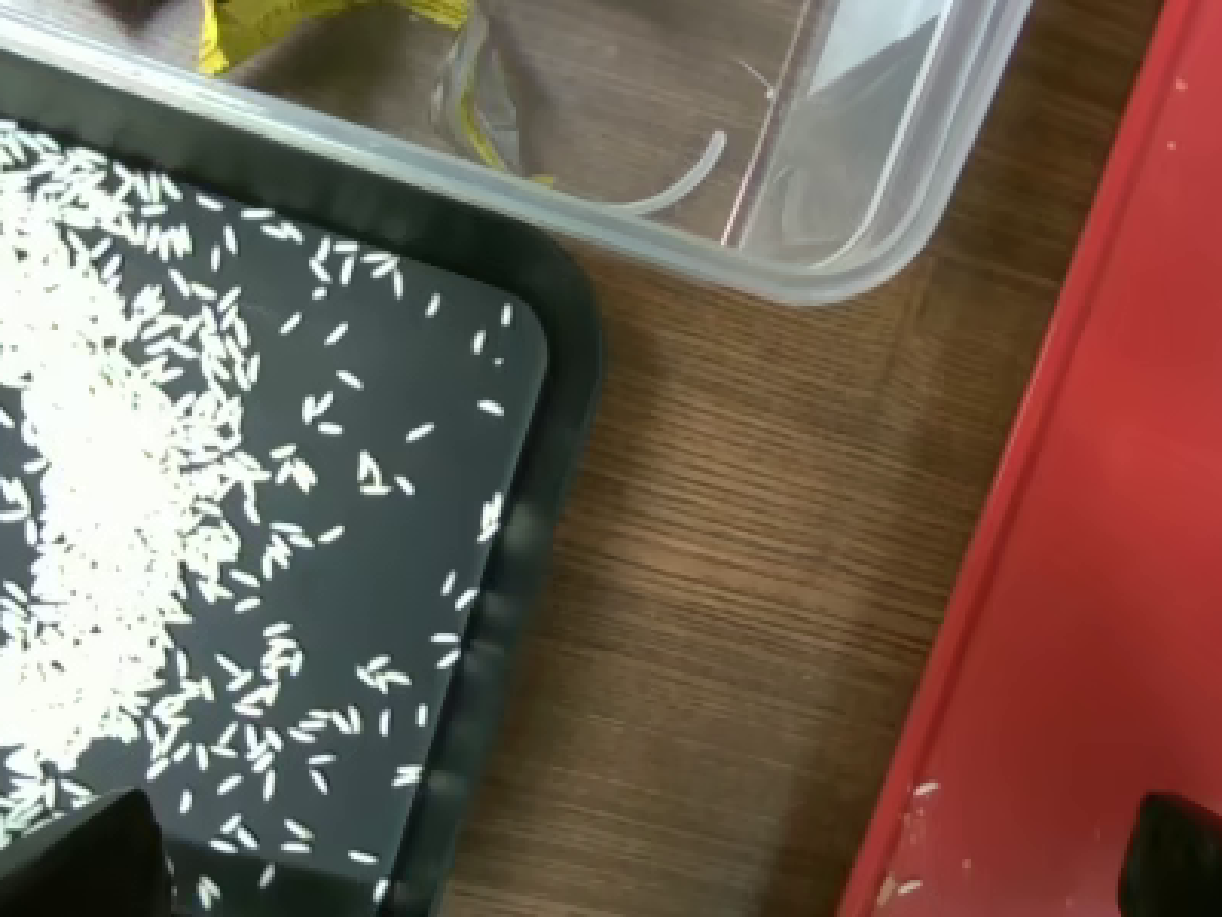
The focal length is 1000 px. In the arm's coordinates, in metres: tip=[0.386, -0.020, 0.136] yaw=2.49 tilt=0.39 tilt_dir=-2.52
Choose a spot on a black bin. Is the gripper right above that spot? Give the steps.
Black bin: pixel (526, 490)
Spot straight below the gripper: (578, 580)
Offset right in the image ~ -0.012 m
Offset up in the image ~ 0.022 m
Image right, in the arm's axes = (cos(yaw), sin(yaw)) = (cos(2.49), sin(2.49)) = (-0.795, 0.606)
Image up, in the arm's axes = (-sin(yaw), cos(yaw)) = (-0.606, -0.795)
Move = offset right * image right + offset up * image up = -0.012 * (-0.795, 0.606) + 0.022 * (-0.606, -0.795) = (-0.004, -0.025) m
Goal = tip + move = (0.386, -0.020) + (-0.004, -0.025) = (0.382, -0.045) m
Distance to move = sqrt((-0.004)**2 + (-0.025)**2) = 0.025 m
Lined up (within 0.02 m)? 0.025 >= 0.02, so no
